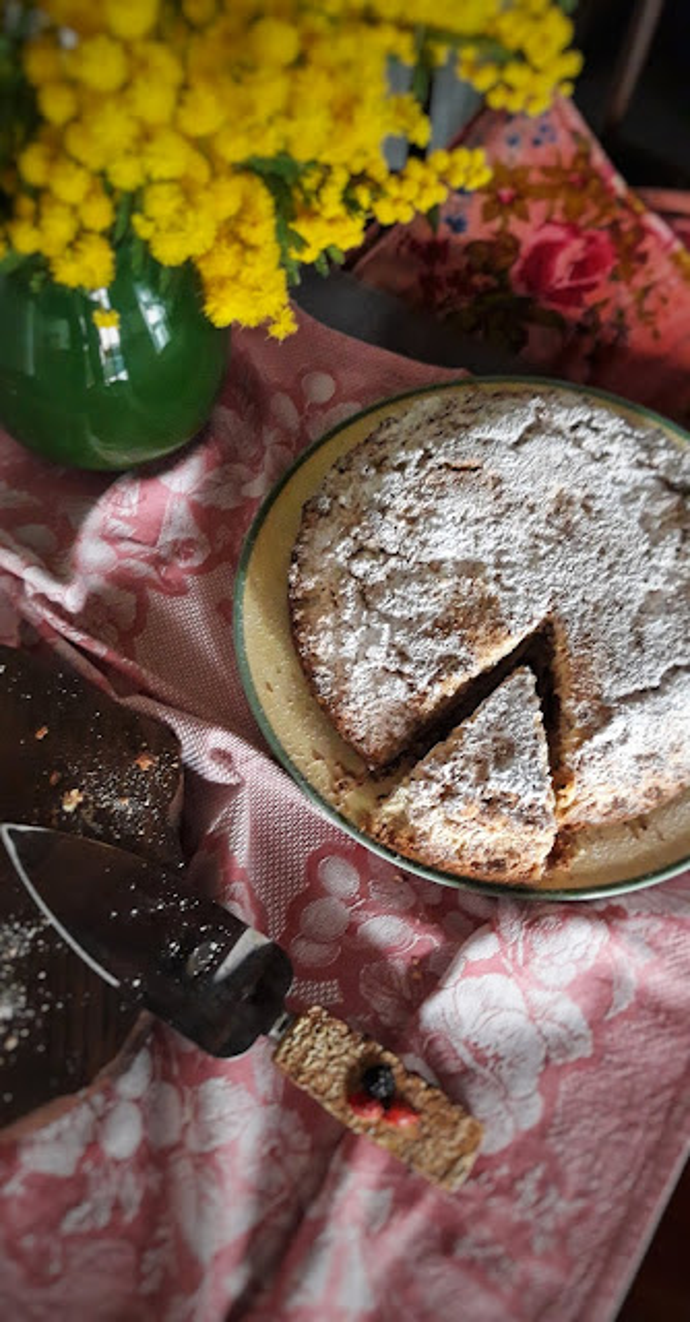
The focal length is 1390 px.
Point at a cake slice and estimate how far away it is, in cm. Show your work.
Pixel: (480, 794)
Opposite edges: (434, 866), (536, 684)
Span in pixels = sqrt((536 - 434)^2 + (866 - 684)^2) = 209 px
True span ≈ 11.0 cm
Depth = focal length * true span / span in pixels = 1390 * 11.0 / 209 = 73.2 cm
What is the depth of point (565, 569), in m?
0.77
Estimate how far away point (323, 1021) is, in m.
0.71
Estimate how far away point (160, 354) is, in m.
0.78
